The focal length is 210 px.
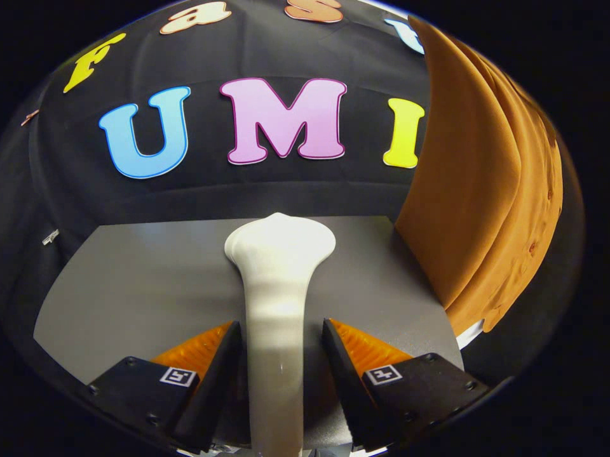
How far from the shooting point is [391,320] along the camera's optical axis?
0.15 m

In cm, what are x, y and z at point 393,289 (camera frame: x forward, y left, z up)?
(18.2, -8.8, -6.7)

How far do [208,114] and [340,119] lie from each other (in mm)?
377

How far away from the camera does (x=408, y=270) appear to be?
202 millimetres

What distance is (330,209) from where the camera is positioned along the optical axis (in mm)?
742

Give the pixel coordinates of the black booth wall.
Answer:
(61,190)

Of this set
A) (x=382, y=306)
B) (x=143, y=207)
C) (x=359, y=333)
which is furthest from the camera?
(x=143, y=207)

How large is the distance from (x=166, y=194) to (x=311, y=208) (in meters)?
0.49

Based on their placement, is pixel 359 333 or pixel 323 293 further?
pixel 323 293

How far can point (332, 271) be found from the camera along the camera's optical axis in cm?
20.0

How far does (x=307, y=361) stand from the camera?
125mm

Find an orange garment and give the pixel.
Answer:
(474, 190)

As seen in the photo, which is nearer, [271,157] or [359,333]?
[359,333]

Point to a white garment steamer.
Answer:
(277, 266)

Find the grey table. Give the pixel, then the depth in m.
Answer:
(138,285), 0.163 m

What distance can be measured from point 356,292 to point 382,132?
2.046 feet

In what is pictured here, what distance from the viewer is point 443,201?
0.15 m

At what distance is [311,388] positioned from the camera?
0.10 meters

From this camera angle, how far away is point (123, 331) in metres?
0.12

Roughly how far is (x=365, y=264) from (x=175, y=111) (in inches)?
23.98

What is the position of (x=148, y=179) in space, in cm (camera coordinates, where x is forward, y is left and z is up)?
(49.4, 47.7, 18.2)
